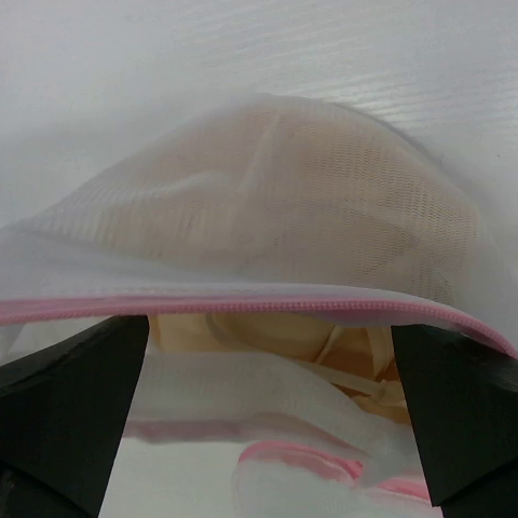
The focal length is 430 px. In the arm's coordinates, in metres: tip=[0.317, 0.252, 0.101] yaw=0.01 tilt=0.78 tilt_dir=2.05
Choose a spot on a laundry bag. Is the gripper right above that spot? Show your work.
Laundry bag: pixel (280, 231)
Spot straight below the gripper: (314, 287)
Gap right in the image ≈ -0.017 m
Gap up in the image ≈ 0.024 m
Image right, in the arm's axes = (cos(yaw), sin(yaw)) = (cos(0.01), sin(0.01)) = (1.000, 0.010)
Image up, in the arm's axes = (-sin(yaw), cos(yaw)) = (-0.010, 1.000)
Move = gap right * image right + gap up * image up = -0.017 * (1.000, 0.010) + 0.024 * (-0.010, 1.000) = (-0.017, 0.024) m
Target = tip + move = (0.317, 0.252) + (-0.017, 0.024) = (0.300, 0.276) m
Length of the move = sqrt((-0.017)^2 + 0.024^2) = 0.029 m
Lined up (within 0.02 m)? 0.029 >= 0.02, so no
